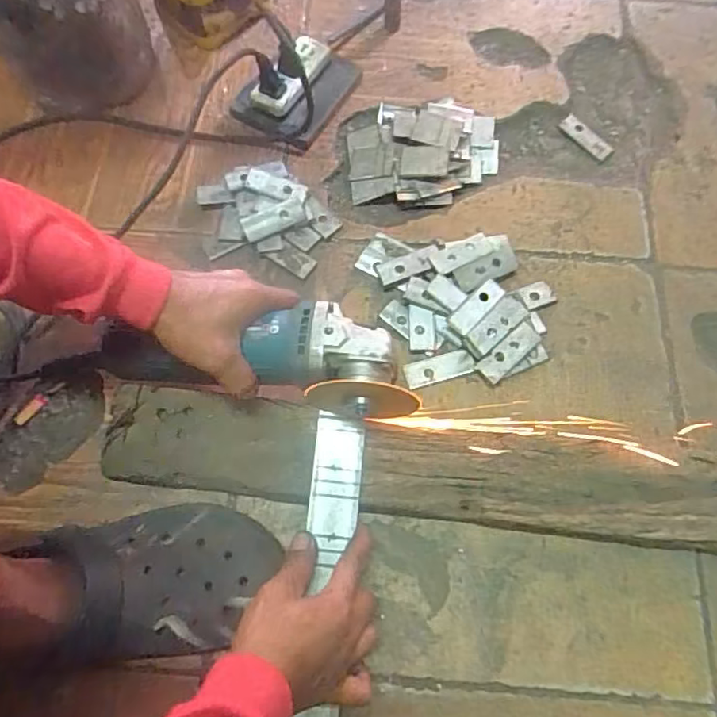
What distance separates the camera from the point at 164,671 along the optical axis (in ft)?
1.49

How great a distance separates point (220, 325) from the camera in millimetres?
426

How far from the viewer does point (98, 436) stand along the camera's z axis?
0.52 m

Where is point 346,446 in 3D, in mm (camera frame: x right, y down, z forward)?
(-9, 72, 472)

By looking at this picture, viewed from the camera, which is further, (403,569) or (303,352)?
(403,569)

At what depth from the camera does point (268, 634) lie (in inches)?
14.70

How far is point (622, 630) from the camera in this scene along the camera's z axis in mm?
466

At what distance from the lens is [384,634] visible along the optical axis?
0.46 meters

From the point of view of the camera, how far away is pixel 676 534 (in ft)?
1.49

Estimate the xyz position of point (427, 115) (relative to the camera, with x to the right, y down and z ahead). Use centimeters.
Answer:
(7.8, -27.2, 64.0)

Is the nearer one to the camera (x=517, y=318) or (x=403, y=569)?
(x=403, y=569)

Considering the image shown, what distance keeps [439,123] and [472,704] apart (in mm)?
559

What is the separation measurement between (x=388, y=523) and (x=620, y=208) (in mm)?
418

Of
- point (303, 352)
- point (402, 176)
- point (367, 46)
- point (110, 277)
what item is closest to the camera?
point (110, 277)

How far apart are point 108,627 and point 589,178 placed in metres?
0.63

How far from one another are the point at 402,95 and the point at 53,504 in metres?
0.57

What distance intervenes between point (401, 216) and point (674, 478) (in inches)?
14.18

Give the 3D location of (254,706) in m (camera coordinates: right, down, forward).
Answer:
(-0.059, 0.198, 0.325)

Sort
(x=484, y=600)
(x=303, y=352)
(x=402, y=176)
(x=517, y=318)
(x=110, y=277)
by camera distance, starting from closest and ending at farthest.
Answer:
(x=110, y=277)
(x=303, y=352)
(x=484, y=600)
(x=517, y=318)
(x=402, y=176)

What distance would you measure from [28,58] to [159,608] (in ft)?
2.03

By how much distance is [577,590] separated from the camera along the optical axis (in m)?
0.48

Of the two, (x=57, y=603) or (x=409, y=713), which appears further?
(x=409, y=713)

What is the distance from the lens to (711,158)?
2.140ft
